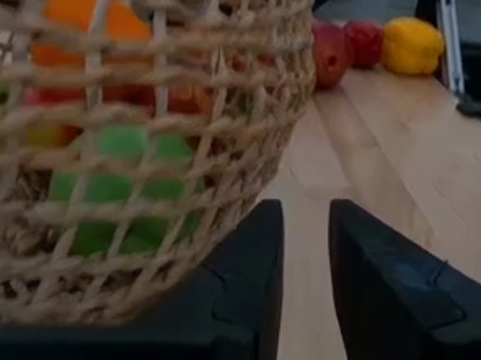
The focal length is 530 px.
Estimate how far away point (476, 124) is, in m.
0.593
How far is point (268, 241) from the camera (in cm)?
8.4
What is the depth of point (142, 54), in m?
0.107
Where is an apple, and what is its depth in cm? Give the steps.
Position in the image: (362, 31)
Opposite edges: (363, 21), (363, 67)
Apparent size = 67 - 21 = 46 px
Real size ~ 6.1 cm
Depth = focal length * real size / apparent size = 530 * 6.1 / 46 = 70.3 cm
